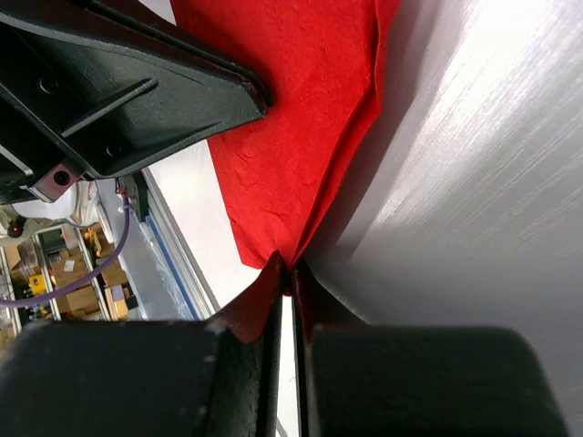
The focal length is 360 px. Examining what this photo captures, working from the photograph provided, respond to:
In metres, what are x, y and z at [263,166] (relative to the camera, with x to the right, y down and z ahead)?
(-0.010, -0.018, 0.127)

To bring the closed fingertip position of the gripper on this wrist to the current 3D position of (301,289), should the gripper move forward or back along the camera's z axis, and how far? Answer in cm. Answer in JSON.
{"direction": "back", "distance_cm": 4.7}

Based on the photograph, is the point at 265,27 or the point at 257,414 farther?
the point at 265,27

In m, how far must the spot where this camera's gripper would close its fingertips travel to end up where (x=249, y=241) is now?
0.018

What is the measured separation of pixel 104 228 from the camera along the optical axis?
86.1 centimetres

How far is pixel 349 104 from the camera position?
9.0 centimetres

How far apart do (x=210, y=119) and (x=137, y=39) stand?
3.1cm

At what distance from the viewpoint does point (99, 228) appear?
397.3cm

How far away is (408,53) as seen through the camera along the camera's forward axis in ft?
0.268

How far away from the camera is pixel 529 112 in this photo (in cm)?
6.5

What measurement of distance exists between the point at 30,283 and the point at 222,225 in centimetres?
446.0

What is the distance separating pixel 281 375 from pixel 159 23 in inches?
4.31

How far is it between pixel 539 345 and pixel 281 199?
0.082 metres

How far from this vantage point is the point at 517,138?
68mm

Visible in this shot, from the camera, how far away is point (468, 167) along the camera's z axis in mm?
78

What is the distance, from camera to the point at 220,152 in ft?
0.476

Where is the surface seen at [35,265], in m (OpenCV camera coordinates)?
(-2.745, 0.505, 3.770)

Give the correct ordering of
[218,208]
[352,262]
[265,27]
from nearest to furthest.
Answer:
[265,27] < [352,262] < [218,208]

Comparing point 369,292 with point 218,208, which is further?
point 218,208

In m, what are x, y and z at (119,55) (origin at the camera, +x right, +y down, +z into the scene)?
(-0.054, -0.050, 0.110)

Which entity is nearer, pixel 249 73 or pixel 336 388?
pixel 336 388

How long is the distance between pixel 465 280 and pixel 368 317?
0.044 m

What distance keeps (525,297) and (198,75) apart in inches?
4.02

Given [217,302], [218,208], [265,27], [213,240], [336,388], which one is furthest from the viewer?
[217,302]

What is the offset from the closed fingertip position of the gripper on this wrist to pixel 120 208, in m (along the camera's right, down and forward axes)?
(-0.238, -0.032, 0.347)

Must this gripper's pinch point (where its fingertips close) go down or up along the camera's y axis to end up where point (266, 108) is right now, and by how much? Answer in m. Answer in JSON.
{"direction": "up", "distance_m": 0.052}

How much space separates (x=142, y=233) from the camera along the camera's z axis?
0.441 meters
